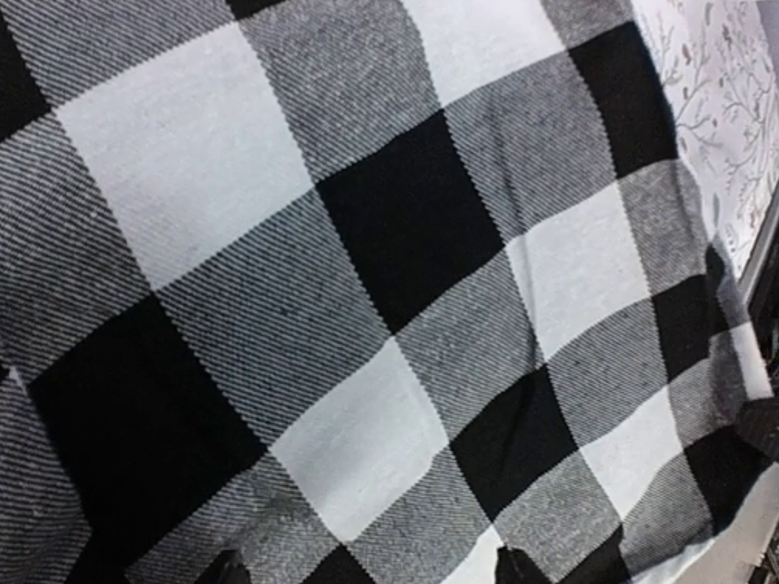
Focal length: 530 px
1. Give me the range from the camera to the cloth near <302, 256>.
Approximately 0.106 meters.
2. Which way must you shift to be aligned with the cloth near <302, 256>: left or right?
Left.
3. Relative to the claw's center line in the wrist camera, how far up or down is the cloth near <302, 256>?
Up 0.051 meters.
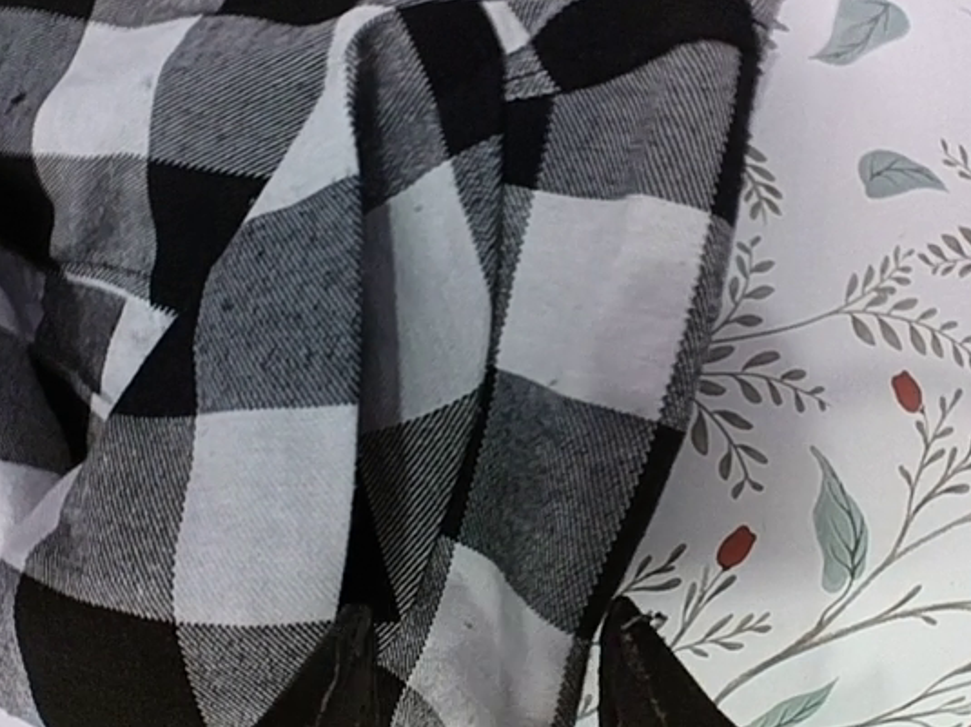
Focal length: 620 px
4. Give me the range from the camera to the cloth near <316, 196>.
Approximately 0.110 meters.
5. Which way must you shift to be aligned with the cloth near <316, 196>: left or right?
Left.
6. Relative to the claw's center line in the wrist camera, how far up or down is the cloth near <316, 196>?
Up 0.059 meters.
